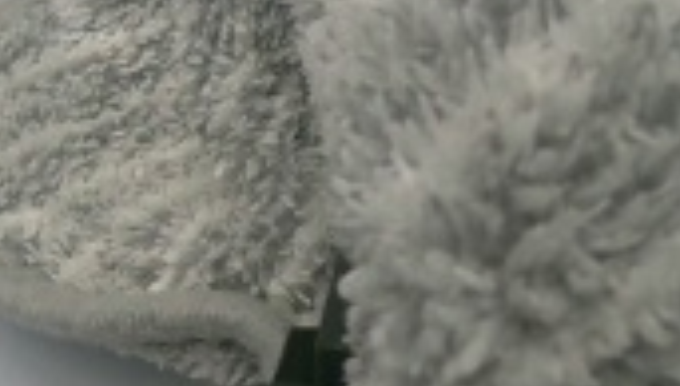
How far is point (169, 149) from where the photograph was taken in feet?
0.415

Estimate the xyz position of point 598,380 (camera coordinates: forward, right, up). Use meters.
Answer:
(0.062, 0.019, -0.014)

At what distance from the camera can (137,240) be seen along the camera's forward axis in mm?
117

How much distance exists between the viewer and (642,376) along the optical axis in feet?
0.203

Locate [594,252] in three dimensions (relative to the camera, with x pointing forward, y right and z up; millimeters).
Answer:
(64, 19, -4)

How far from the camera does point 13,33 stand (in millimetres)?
138

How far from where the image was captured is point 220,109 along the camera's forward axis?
12.8cm

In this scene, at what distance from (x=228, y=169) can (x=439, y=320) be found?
0.063 metres

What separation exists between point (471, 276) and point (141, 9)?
0.289 ft

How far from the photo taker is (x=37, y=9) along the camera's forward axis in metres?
0.140

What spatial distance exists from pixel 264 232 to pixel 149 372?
1.07 inches

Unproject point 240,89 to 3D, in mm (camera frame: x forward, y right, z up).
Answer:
(128, -14, 14)

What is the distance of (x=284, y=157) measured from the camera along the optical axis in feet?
0.399

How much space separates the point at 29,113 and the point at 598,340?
0.313 ft

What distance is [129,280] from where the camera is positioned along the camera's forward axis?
0.367ft

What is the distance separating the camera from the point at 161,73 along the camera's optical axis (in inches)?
5.23
